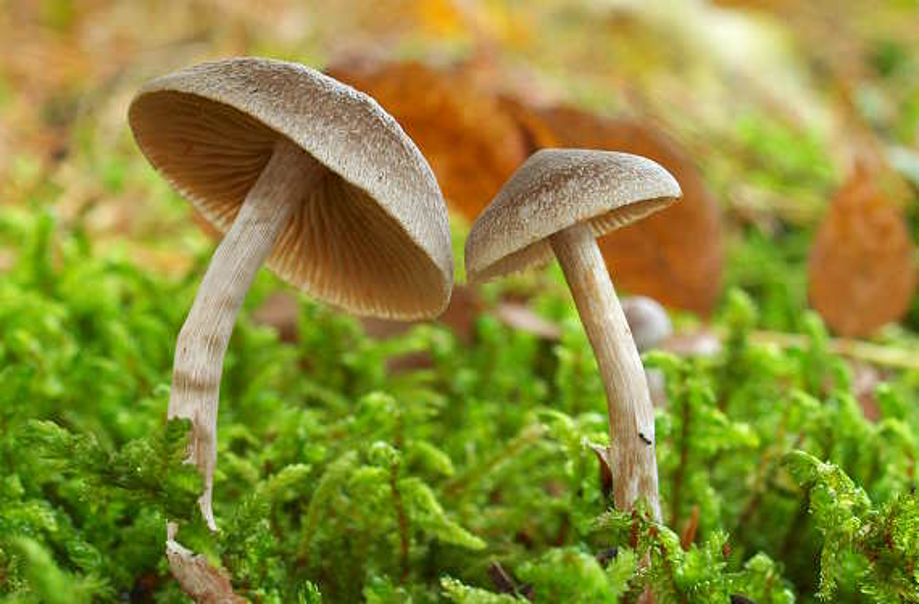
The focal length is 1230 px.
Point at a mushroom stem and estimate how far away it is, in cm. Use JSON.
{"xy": [229, 298], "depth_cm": 11.2}
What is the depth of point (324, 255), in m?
0.14
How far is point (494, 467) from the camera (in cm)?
13.9
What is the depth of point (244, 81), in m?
0.10
